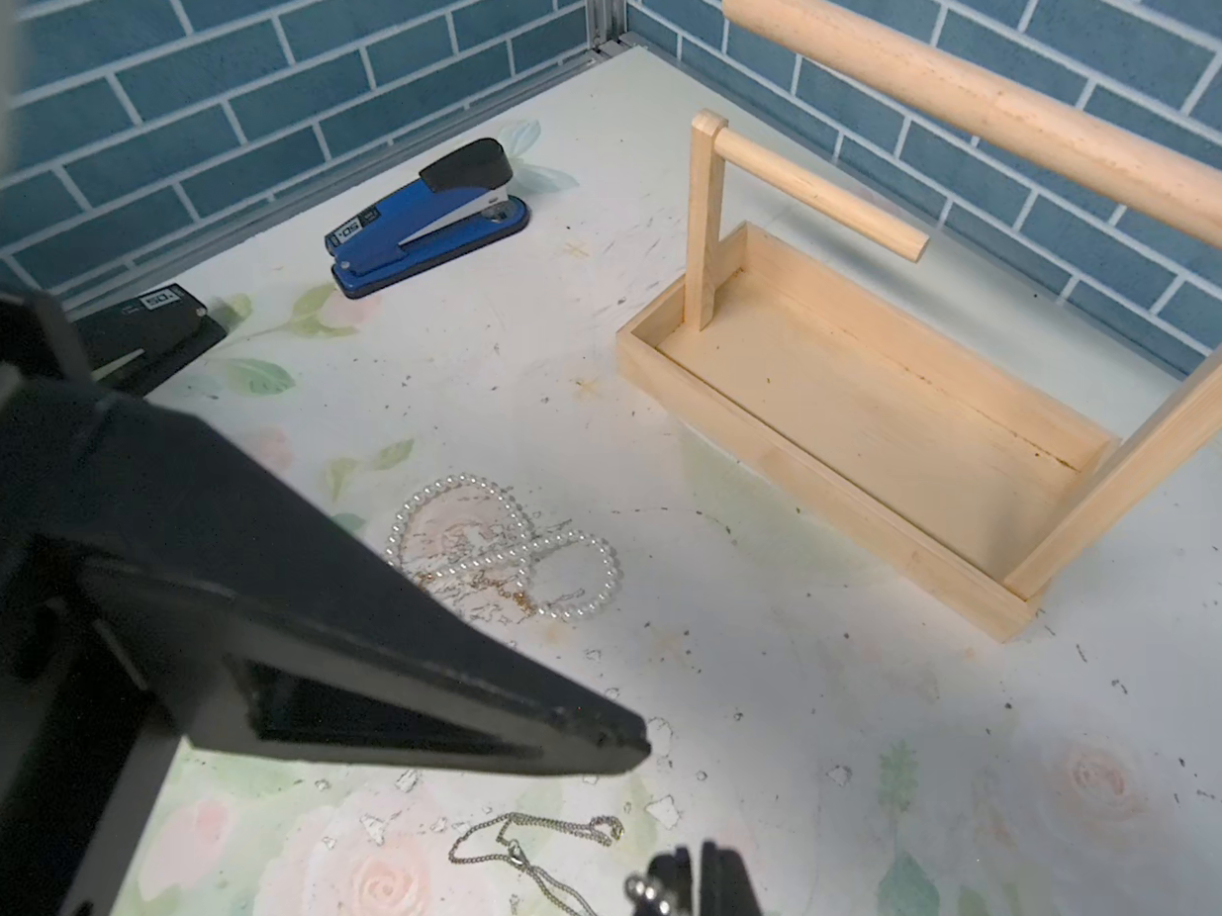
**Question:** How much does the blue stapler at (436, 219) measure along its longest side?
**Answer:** 14.4 cm.

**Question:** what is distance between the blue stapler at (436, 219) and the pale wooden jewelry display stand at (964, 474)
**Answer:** 42.7 cm.

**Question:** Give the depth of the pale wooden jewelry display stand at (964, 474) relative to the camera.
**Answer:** 46.0 cm.

